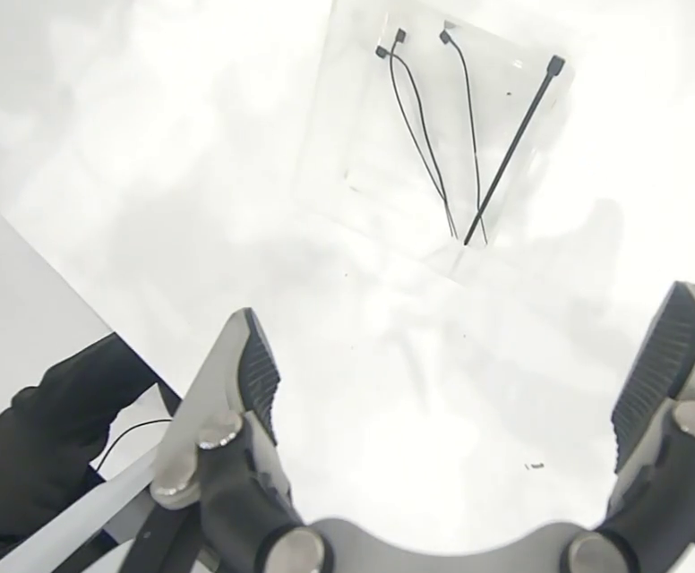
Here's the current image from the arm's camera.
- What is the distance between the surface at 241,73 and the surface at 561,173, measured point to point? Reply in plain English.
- About 0.173 m, straight-line.
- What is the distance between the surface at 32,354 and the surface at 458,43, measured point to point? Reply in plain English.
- About 1.922 m, straight-line.
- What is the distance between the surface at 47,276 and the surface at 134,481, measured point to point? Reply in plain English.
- About 1.270 m, straight-line.
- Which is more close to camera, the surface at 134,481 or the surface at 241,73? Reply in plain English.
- The surface at 241,73 is the nearer one.
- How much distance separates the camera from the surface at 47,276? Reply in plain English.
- 1.532 m, roughly.
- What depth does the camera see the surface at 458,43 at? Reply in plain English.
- Its depth is about 0.172 m.
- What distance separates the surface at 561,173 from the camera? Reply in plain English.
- It's 0.168 m away.
